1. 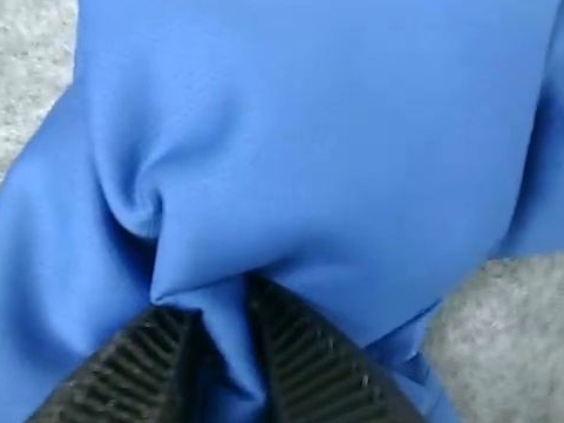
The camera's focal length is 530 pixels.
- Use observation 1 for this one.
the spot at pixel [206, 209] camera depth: 108 mm
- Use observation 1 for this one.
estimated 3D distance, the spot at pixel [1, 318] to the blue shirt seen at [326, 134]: 83 mm
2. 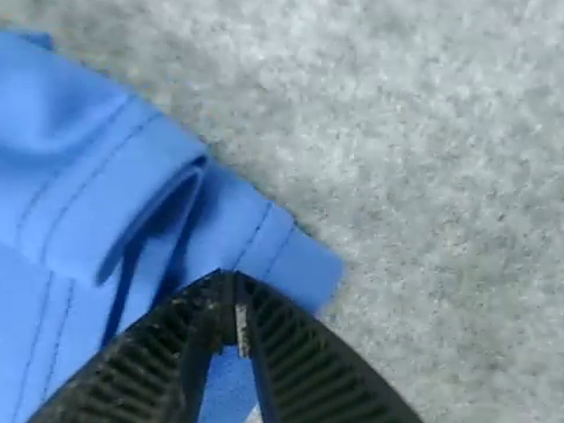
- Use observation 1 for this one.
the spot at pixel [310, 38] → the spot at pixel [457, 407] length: 105 mm
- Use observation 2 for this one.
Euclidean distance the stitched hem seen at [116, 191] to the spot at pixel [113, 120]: 15 mm
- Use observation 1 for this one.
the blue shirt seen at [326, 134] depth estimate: 110 mm
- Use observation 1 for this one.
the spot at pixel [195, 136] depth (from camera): 109 mm
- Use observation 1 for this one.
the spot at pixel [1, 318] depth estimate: 116 mm
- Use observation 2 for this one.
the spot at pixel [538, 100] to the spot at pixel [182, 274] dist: 94 mm
